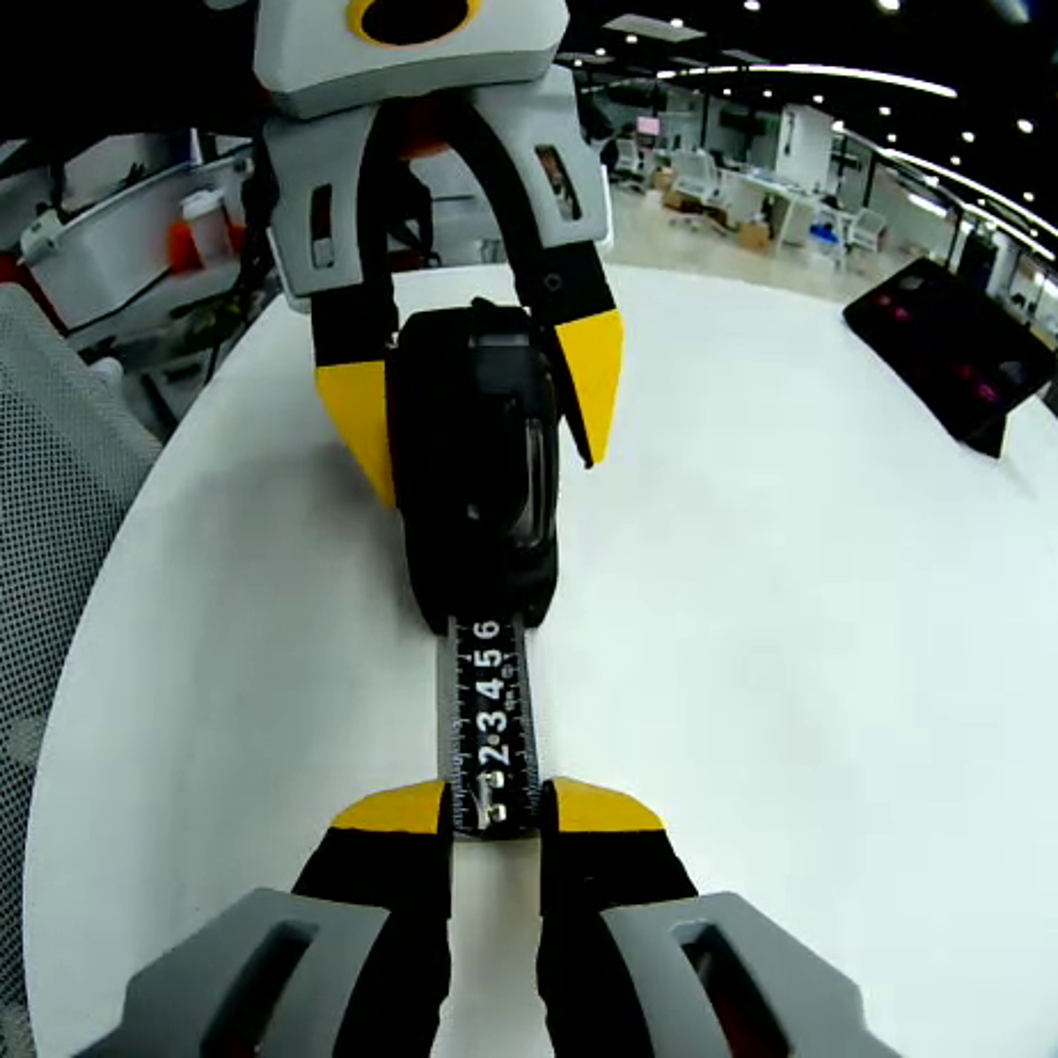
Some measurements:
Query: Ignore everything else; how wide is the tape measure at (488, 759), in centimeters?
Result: 2.5 cm
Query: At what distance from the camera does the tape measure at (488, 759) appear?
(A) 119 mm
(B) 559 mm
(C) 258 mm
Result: A
